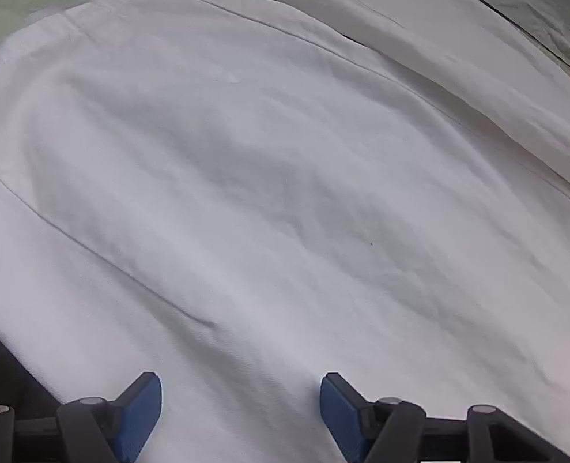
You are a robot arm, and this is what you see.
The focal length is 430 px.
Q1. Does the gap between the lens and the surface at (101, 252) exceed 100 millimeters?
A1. yep

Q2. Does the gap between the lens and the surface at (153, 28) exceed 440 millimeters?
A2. nope

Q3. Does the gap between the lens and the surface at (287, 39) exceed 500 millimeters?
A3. nope

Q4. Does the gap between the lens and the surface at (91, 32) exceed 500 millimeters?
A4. nope

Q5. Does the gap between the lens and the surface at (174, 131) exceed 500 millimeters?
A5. nope

